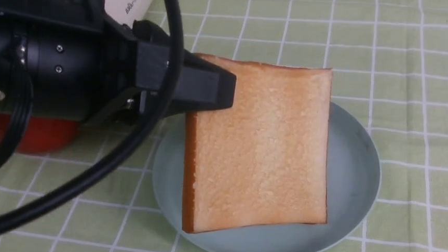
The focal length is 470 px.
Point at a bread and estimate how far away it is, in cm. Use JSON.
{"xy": [256, 142], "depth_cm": 28.8}
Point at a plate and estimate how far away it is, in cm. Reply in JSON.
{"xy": [259, 245], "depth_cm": 36.4}
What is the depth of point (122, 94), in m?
0.220
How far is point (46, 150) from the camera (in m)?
0.425
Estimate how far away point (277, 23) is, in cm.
53.9
